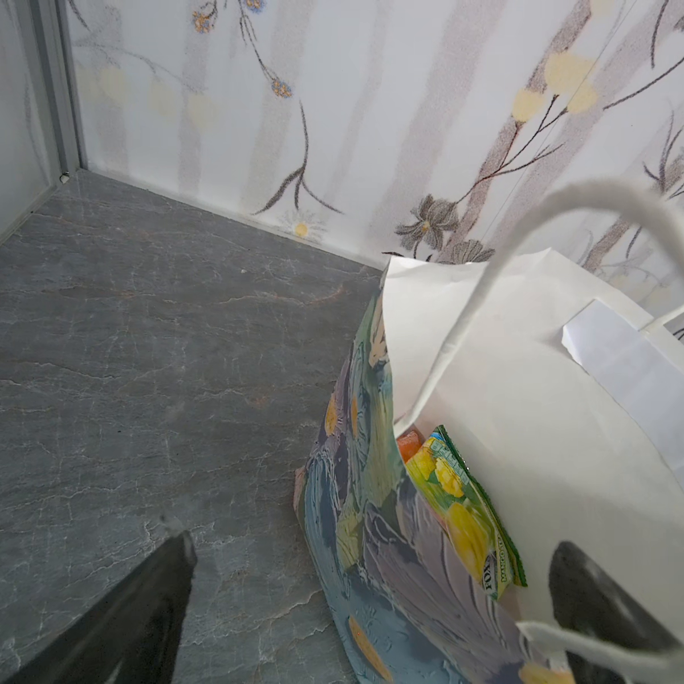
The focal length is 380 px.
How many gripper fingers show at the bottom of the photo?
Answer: Two.
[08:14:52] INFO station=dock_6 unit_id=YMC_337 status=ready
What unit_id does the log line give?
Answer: YMC_337
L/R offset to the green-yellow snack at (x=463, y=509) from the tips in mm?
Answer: right by 74
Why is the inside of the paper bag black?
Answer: The inside of the bag isn't black, it's white.
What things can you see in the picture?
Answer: A paper gift bag, a green and yellow packet, something orange, a grey marbled surface, patterned wallpaper and dark gripper fingers.
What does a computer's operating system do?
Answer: It manages the hardware and lets other programs run on the computer.
